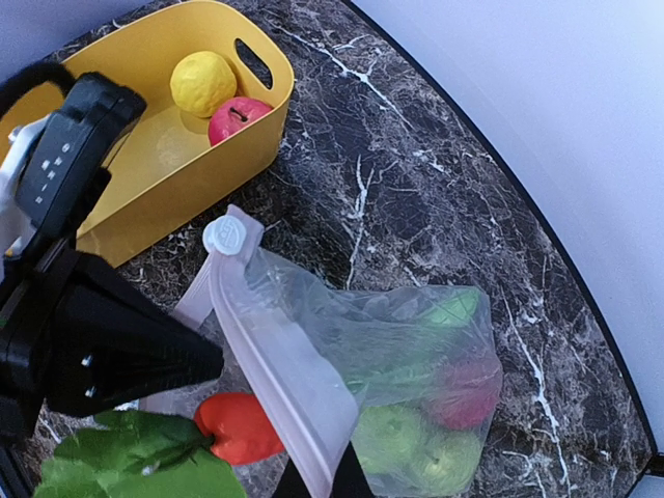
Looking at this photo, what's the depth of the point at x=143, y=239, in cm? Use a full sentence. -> Looking through the camera, the point at x=143, y=239 is about 30.6 centimetres away.
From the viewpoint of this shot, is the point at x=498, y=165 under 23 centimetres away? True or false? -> False.
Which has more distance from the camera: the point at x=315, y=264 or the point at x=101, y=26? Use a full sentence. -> Looking at the point at x=101, y=26 and the point at x=315, y=264, the one further back is the point at x=101, y=26.
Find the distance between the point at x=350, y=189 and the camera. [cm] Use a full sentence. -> In this image, the depth of the point at x=350, y=189 is roughly 39.0 centimetres.
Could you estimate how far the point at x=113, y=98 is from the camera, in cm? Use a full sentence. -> Seen from the camera, the point at x=113, y=98 lies at a depth of 8.6 centimetres.
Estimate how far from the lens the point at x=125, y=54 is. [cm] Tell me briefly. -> The depth of the point at x=125, y=54 is 31.3 centimetres.
